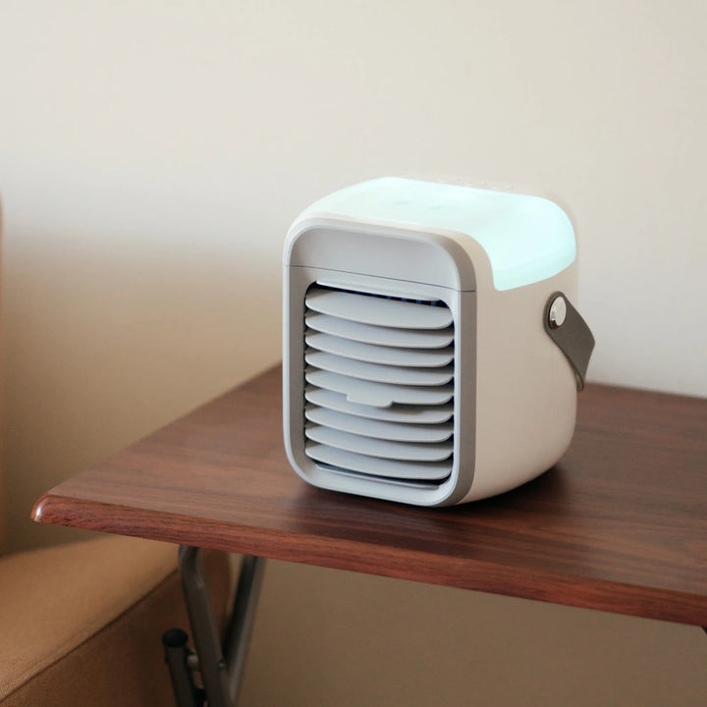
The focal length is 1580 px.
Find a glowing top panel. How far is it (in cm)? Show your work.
Pixel: (472, 214)
Edge pixels: (311, 204), (574, 249)
Apparent span = √((574 - 311)² + (249 - 204)²) = 267 px
Real span ≈ 17.0 cm
Depth = focal length × real span / apparent span = 1580 × 17.0 / 267 = 100.6 cm
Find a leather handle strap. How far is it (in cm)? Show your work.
Pixel: (570, 334)
Edge pixels: (553, 293), (583, 387)
Apparent span = √((583 - 553)² + (387 - 293)²) = 99 px
Real span ≈ 6.4 cm
Depth = focal length × real span / apparent span = 1580 × 6.4 / 99 = 102.1 cm
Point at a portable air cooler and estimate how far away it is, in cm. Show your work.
Pixel: (430, 340)
Edge pixels: (404, 499), (457, 187)
Apparent span = √((457 - 404)² + (499 - 187)²) = 316 px
Real span ≈ 19.7 cm
Depth = focal length × real span / apparent span = 1580 × 19.7 / 316 = 98.5 cm
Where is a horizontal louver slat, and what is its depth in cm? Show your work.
Pixel: (377, 426)
Edge pixels: (304, 414), (450, 436)
Apparent span = √((450 - 304)² + (436 - 414)²) = 148 px
Real span ≈ 9.2 cm
Depth = focal length × real span / apparent span = 1580 × 9.2 / 148 = 98.2 cm
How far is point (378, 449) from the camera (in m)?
0.99
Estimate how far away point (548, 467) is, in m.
1.04
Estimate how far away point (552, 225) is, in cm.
102.9
